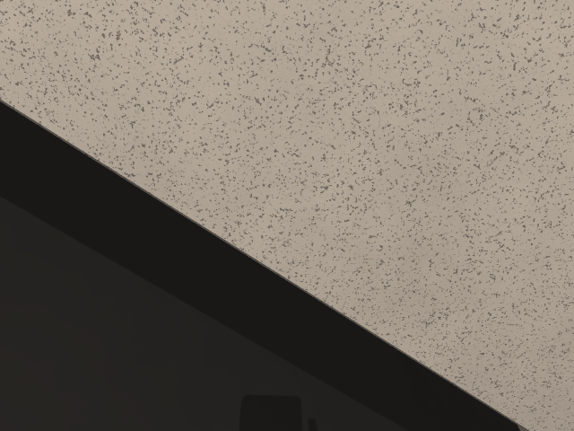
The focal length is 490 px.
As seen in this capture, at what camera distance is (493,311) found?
0.739ft

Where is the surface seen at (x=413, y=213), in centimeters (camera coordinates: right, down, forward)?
(5.2, -0.1, 20.4)

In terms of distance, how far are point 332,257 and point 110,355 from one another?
34.7 centimetres

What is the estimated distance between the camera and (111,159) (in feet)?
0.64

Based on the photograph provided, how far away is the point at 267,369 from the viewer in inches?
23.96

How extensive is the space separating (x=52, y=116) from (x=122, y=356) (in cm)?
35.4

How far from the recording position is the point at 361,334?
0.83 metres

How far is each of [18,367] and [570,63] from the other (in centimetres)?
44.0

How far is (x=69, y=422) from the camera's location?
15.90 inches

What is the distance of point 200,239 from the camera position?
2.414 feet

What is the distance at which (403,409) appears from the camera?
0.73m

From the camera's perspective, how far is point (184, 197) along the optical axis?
203 mm

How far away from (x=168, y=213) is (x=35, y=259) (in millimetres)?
244

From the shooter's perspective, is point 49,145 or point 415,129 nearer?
point 415,129

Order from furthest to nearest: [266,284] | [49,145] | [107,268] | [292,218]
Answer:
[266,284]
[49,145]
[107,268]
[292,218]

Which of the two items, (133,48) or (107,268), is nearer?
(133,48)

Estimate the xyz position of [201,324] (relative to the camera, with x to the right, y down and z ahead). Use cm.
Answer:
(-10.3, 13.1, 59.4)

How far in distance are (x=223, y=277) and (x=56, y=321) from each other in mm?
263

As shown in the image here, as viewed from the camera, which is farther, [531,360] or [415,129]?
[531,360]

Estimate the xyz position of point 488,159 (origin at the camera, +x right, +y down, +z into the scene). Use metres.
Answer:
(0.079, -0.022, 0.193)

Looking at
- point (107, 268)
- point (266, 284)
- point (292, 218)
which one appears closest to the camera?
point (292, 218)

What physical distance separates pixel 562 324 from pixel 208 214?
6.67 inches

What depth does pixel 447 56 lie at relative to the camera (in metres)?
0.18
